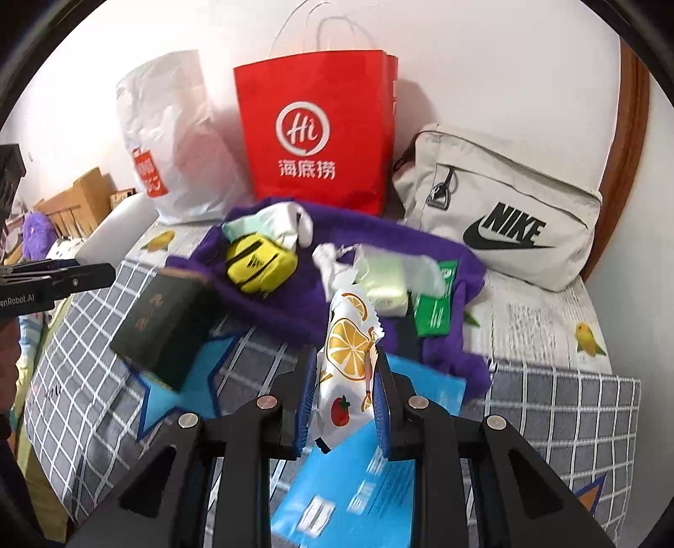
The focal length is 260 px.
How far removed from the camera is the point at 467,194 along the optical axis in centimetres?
30.3

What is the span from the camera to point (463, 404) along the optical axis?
20.8cm

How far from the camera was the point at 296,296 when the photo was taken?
0.984 feet

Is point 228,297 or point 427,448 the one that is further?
point 228,297

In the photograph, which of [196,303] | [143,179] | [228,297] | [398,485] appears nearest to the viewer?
[398,485]

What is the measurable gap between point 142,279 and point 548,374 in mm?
552

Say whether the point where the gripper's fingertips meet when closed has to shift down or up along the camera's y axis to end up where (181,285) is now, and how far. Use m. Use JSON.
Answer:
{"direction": "up", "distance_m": 0.038}

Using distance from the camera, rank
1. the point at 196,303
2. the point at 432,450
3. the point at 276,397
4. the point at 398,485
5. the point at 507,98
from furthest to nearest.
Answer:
the point at 507,98 > the point at 196,303 > the point at 398,485 > the point at 276,397 > the point at 432,450

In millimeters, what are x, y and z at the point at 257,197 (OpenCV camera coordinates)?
(-157, -165, 440)

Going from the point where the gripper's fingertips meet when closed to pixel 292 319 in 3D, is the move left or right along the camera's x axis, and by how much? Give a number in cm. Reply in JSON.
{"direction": "left", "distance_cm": 4.8}

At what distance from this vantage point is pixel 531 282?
32.0 centimetres

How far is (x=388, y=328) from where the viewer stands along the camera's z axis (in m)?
0.27

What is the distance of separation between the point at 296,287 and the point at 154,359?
18.3cm

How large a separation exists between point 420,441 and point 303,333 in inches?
7.09

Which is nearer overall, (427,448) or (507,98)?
(427,448)

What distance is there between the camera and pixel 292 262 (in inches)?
11.26

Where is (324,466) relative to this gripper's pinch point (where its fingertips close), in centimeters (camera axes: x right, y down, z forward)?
(-1.2, 7.7, 0.6)

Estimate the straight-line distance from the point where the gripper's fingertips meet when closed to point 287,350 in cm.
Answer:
14.2

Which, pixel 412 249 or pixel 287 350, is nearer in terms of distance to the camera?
pixel 287 350

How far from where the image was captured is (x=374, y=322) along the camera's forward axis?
0.428 feet

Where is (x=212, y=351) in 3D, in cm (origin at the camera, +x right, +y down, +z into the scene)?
(-14.3, 7.1, 25.3)

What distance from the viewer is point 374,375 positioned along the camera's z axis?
0.10 m

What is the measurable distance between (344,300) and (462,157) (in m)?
0.30

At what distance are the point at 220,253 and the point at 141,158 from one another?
247mm

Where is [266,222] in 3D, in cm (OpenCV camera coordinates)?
(-11.0, -9.2, 35.4)

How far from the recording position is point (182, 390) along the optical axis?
218 mm

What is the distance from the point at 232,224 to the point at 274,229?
7.3cm
